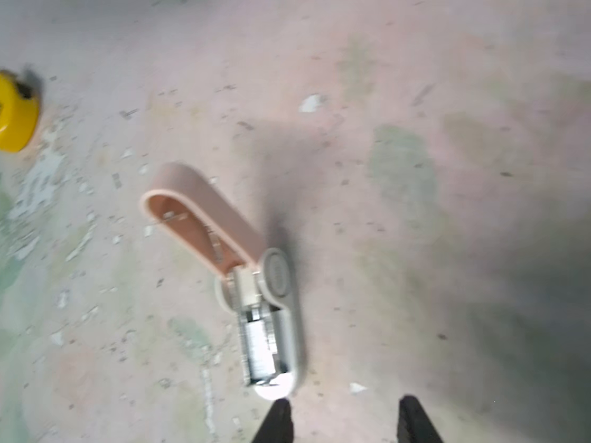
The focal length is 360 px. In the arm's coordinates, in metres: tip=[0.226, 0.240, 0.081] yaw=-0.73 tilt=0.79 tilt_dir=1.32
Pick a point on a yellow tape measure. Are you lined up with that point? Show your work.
Yellow tape measure: pixel (8, 111)
Going straight down, the gripper lands at: (335, 415)
Gap right in the picture ≈ -0.311 m
Gap up in the picture ≈ 0.170 m
Picture right, in the arm's axes = (cos(yaw), sin(yaw)) = (cos(-0.73), sin(-0.73)) = (0.745, -0.667)
Picture up, in the arm's axes = (-sin(yaw), cos(yaw)) = (0.667, 0.745)
Move = gap right × picture right + gap up × picture up = -0.311 × (0.745, -0.667) + 0.170 × (0.667, 0.745) = (-0.118, 0.334) m
Target = tip + move = (0.226, 0.240) + (-0.118, 0.334) = (0.108, 0.574) m
Length of the move = √((-0.118)² + 0.334²) = 0.354 m
Lined up (within 0.02 m)? 0.354 ≥ 0.02, so no
